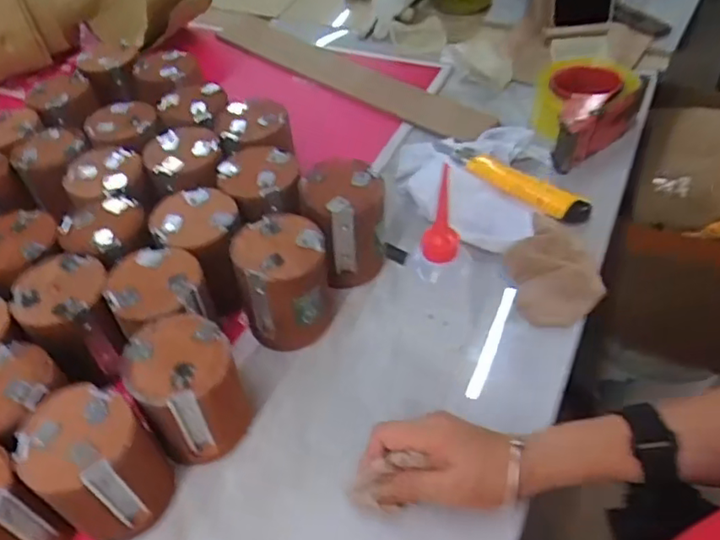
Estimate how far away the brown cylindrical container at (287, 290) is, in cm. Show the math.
Opposite edges: (280, 213), (280, 351)
Physical span ≈ 12.3 cm
Apparent span = 351 - 213 = 138 px
Focal length ≈ 600 px
Distance from the camera = focal length * physical span / apparent span = 600 * 12.3 / 138 = 53.5 cm
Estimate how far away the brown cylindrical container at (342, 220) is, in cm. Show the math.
Opposite edges: (342, 158), (342, 288)
Physical span ≈ 12.9 cm
Apparent span = 288 - 158 = 130 px
Distance from the camera = focal length * physical span / apparent span = 600 * 12.9 / 130 = 59.5 cm
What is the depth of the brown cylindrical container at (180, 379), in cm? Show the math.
Opposite edges: (148, 324), (230, 450)
Physical span ≈ 12.0 cm
Apparent span = sqrt((230 - 148)^2 + (450 - 324)^2) = 150 px
Distance from the camera = focal length * physical span / apparent span = 600 * 12.0 / 150 = 48.0 cm
